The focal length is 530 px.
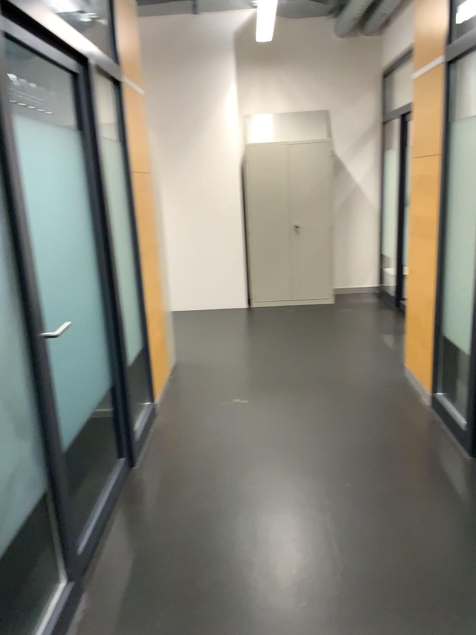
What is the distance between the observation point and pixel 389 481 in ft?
8.57

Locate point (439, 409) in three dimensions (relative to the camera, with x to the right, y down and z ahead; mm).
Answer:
(1249, 611, 3262)

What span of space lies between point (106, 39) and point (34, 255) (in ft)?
5.79

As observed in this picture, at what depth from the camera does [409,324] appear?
11.5 ft

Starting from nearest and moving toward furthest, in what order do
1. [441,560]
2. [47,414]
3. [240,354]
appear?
[47,414] < [441,560] < [240,354]

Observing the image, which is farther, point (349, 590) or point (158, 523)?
point (158, 523)

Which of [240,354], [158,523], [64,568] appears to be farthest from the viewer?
[240,354]

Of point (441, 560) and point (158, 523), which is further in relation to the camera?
point (158, 523)

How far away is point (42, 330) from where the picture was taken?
5.73ft

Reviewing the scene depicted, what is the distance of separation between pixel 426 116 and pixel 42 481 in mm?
2759

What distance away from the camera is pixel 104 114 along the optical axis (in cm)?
299

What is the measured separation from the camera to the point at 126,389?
9.10 feet

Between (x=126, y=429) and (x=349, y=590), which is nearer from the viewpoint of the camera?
(x=349, y=590)

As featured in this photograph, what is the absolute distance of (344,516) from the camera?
2.36m

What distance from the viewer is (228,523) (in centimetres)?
235

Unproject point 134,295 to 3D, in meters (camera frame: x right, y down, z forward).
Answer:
(-0.57, -0.08, 2.92)

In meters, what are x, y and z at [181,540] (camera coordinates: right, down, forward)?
(-0.24, 0.98, 2.25)

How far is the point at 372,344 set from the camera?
4.70 m

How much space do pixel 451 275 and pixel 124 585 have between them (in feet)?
8.03

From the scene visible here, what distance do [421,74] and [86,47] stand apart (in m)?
1.85

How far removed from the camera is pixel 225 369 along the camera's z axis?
4.23 meters

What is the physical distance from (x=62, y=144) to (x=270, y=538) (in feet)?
6.01

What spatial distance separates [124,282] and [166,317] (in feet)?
3.58
